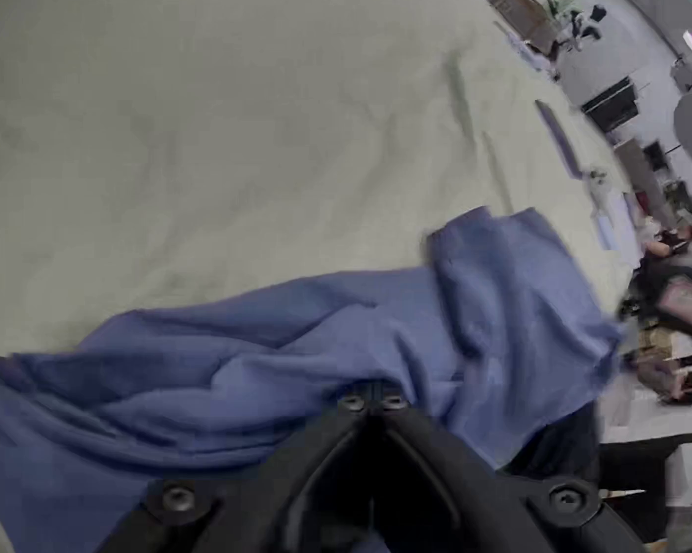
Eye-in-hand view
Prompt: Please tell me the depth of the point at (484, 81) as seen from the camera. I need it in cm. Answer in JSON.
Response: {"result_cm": 28.7}

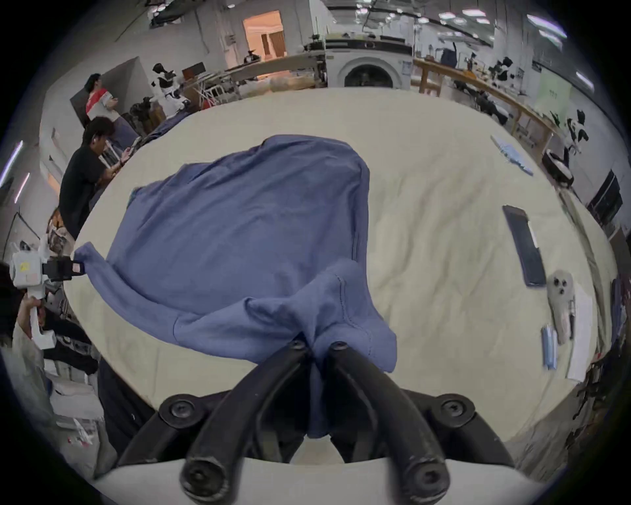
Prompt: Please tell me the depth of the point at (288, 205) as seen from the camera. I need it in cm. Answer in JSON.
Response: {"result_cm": 27.4}

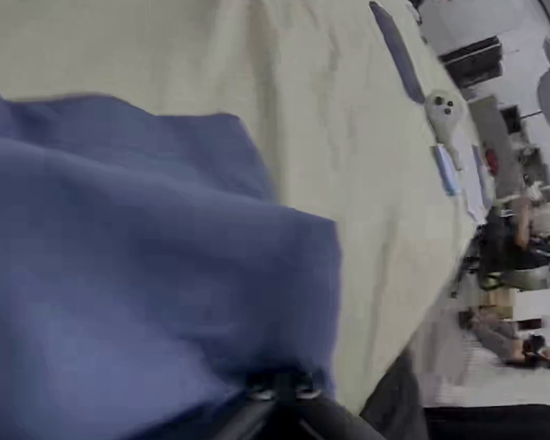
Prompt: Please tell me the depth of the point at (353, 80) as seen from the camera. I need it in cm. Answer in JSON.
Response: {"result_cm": 25.2}

